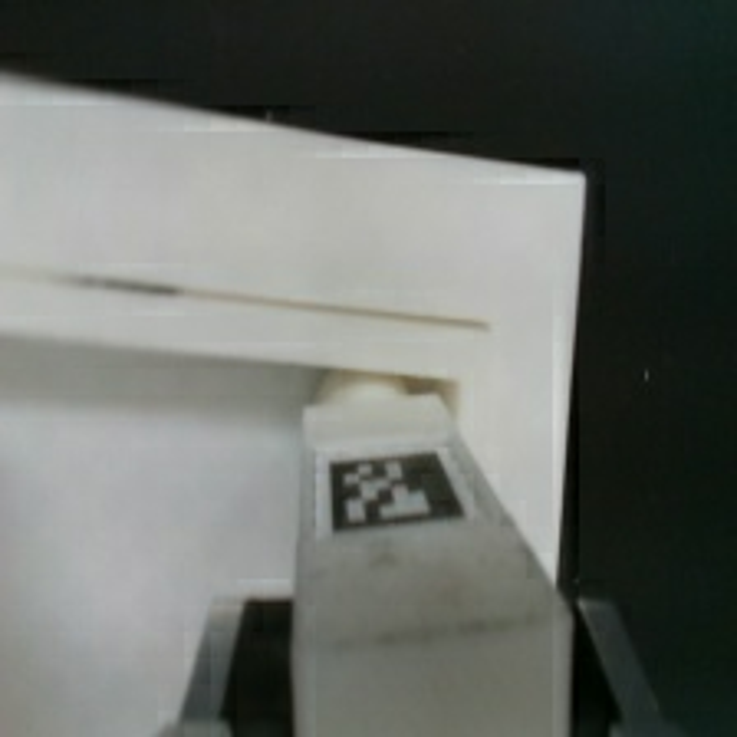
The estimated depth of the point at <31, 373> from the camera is 13.6 centimetres.
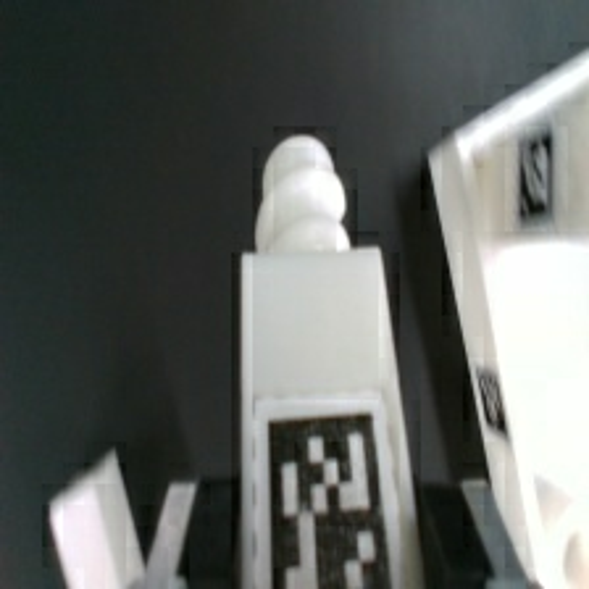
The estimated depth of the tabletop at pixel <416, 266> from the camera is 23.2 centimetres.
